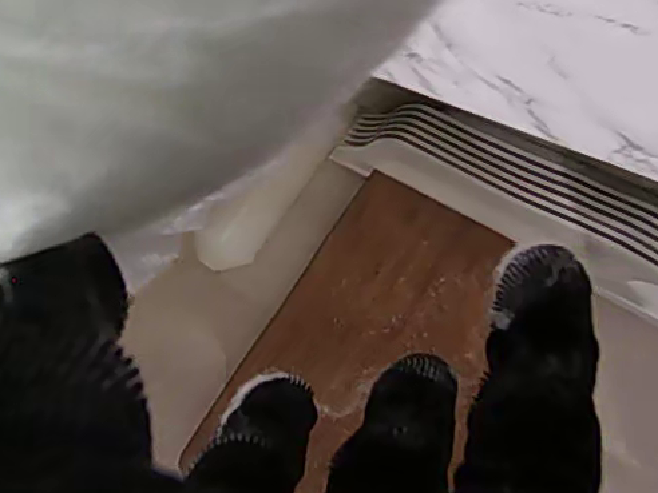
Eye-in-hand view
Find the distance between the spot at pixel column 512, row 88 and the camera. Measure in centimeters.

39.8 cm

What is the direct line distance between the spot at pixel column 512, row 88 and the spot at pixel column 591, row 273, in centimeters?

12.5 cm

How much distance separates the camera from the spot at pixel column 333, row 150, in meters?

0.532 m

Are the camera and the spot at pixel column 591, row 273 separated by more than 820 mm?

nope

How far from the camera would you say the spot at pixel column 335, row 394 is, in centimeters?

46.9 cm

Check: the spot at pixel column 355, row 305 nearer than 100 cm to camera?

yep

